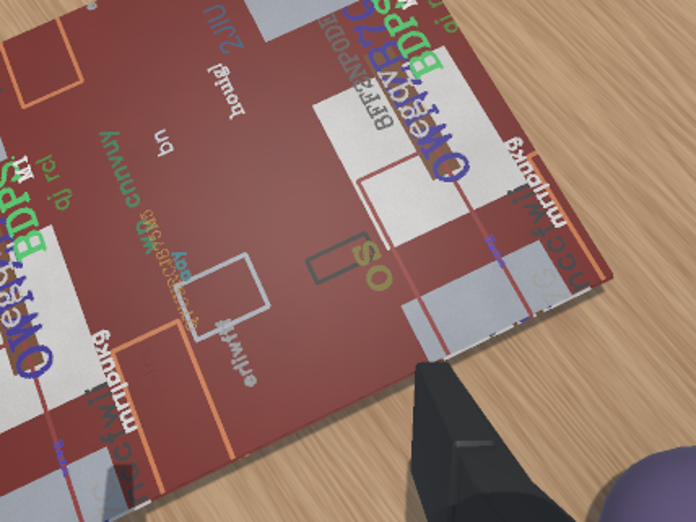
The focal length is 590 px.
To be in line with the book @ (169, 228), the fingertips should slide 2.2 cm to the left.
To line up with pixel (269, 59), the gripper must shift right.
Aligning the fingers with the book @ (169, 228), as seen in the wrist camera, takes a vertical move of 0.9 cm up.
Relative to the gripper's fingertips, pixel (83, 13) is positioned 5.8 cm to the left, 8.1 cm up and 14.2 cm forward.
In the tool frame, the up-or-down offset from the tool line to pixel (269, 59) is 6.4 cm up.
